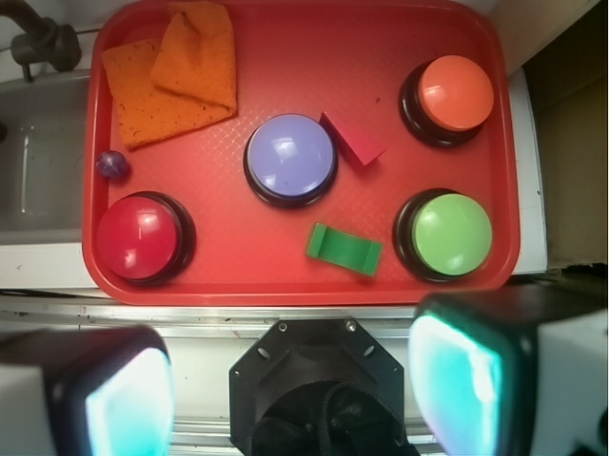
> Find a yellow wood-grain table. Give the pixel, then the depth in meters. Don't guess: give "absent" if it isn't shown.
absent
> camera to the ball distance pls
Don't guess: give "absent" if it isn't shown.
0.28m
